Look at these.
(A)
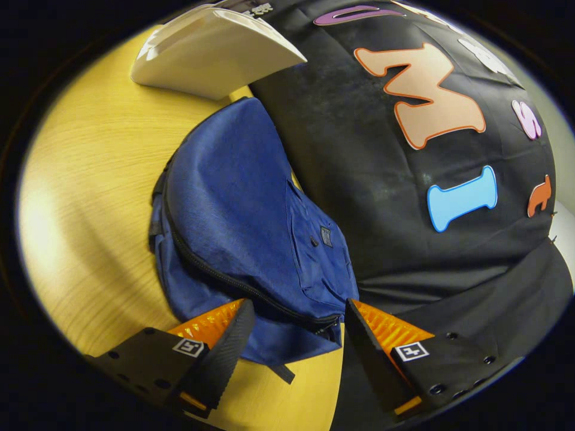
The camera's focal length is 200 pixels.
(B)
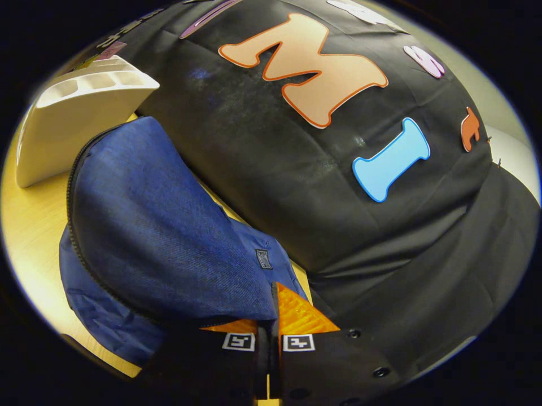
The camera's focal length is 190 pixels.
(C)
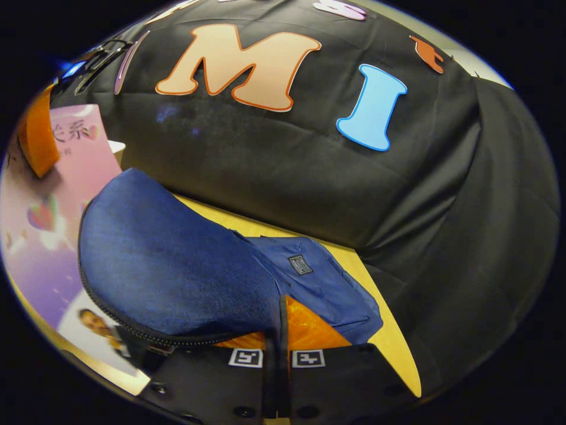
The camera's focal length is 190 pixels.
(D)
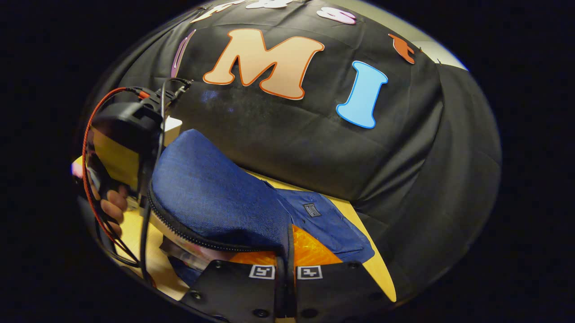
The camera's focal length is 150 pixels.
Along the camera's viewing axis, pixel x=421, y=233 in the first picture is four hundred sixty-one millimetres out.
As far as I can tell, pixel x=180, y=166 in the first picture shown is one hundred sixteen millimetres from the camera.
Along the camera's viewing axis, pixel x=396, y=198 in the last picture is five hundred thirty-nine millimetres out.
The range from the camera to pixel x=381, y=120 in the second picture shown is three hundred sixty-five millimetres.
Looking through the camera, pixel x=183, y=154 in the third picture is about four hundred twenty millimetres away.
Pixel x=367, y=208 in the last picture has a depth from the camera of five hundred sixty-three millimetres.
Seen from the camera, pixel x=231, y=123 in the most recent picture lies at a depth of four hundred forty-six millimetres.
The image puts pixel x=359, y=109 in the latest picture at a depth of four hundred nineteen millimetres.
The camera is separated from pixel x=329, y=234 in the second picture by four hundred eighty-eight millimetres.
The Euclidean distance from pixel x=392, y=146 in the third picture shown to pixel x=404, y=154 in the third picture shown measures fifty-one millimetres.
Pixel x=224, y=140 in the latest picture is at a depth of four hundred seventy-two millimetres.
